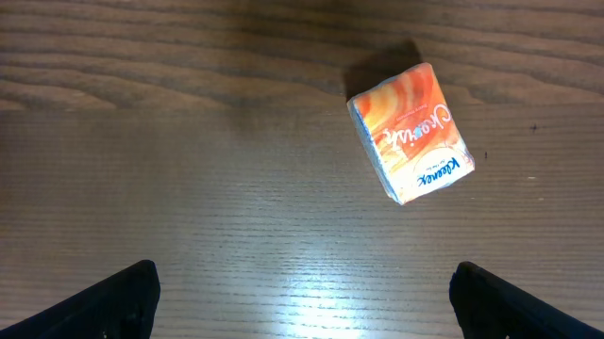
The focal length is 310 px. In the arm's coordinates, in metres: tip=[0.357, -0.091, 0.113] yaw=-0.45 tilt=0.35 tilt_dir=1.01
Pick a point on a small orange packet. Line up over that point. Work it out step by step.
Small orange packet: at (416, 149)
Going straight down, the gripper lands at: (296, 200)
Gap right in the picture: about 0.071 m
Gap up in the picture: about 0.037 m
Picture right, in the arm's axes = (cos(yaw), sin(yaw)) = (cos(-0.45), sin(-0.45)) = (0.900, -0.435)
Picture up, in the arm's axes = (-sin(yaw), cos(yaw)) = (0.435, 0.900)
Move = gap right * picture right + gap up * picture up = 0.071 * (0.900, -0.435) + 0.037 * (0.435, 0.900) = (0.080, 0.002) m
New position = tip + move = (0.357, -0.091) + (0.080, 0.002) = (0.437, -0.089) m
Length of the move = sqrt(0.080^2 + 0.002^2) = 0.080 m
Already lined up (within 0.02 m)? 0.080 >= 0.02, so no
